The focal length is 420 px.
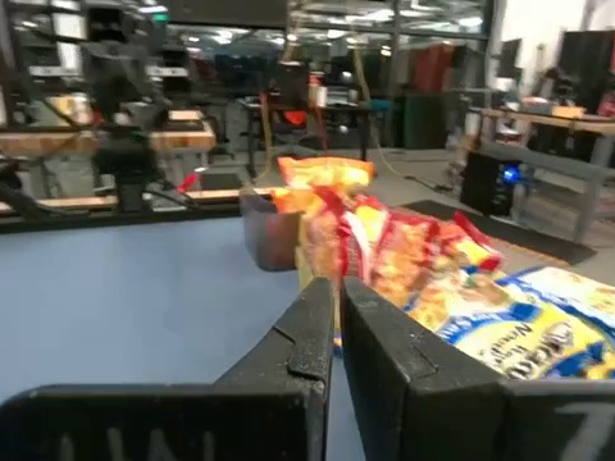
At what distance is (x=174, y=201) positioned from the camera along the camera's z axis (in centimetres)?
73.4

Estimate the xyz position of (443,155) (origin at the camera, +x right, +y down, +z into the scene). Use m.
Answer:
(1.671, -0.918, 5.106)

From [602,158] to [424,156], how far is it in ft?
7.912

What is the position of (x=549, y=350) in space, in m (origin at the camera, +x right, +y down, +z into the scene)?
(0.132, 0.065, 0.226)

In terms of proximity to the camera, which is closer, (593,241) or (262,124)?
(593,241)

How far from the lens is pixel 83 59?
46.0 centimetres

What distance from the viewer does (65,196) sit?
1706 mm

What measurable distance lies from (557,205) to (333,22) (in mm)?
2703

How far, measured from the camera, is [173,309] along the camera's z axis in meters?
0.446

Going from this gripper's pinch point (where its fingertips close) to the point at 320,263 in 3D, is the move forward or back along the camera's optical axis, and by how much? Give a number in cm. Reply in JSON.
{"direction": "forward", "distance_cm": 25.4}

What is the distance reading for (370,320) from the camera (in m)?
0.080

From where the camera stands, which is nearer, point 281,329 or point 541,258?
point 281,329

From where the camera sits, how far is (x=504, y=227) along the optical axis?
3.163 meters

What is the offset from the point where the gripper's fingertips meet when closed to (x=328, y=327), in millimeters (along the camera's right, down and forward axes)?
(-6, 0, -32)

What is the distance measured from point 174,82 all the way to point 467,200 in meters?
3.467

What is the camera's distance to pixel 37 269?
522 millimetres

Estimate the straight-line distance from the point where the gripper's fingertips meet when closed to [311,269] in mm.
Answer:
274

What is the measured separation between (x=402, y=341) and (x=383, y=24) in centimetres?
488.9

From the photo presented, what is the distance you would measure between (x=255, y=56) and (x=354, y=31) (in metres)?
1.216

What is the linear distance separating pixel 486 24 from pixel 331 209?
5175 millimetres

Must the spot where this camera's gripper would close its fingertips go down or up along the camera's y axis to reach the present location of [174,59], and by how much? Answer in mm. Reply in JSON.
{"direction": "up", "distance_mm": 233}

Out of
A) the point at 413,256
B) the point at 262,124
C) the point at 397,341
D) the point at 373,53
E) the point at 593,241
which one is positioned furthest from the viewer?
the point at 373,53

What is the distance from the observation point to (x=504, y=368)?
219 mm

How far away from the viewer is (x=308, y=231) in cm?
39.1

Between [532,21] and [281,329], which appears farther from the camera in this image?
[532,21]

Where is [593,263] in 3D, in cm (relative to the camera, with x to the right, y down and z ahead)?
(178.1, 20.3, 257.8)

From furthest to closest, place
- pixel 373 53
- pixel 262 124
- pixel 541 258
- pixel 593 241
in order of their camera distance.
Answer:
pixel 373 53
pixel 262 124
pixel 593 241
pixel 541 258
